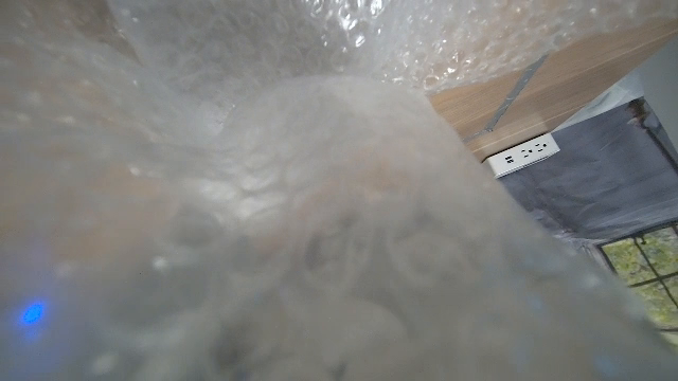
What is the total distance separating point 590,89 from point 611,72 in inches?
1.34

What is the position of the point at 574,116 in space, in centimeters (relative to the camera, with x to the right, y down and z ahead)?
(52.6, -16.0, 51.4)

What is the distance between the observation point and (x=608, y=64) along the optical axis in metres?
0.301

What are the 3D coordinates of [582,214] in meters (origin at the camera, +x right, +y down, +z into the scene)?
(0.546, 0.036, 0.518)

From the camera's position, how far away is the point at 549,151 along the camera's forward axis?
20.31 inches

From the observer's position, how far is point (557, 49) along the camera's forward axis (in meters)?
0.225

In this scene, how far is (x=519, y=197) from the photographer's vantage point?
1.859ft

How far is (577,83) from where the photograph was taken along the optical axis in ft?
1.061

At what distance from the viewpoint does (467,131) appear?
1.161ft

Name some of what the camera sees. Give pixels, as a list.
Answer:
- bubble wrap (319, 213)

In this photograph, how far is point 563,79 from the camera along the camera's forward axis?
0.296 m

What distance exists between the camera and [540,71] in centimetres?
25.8
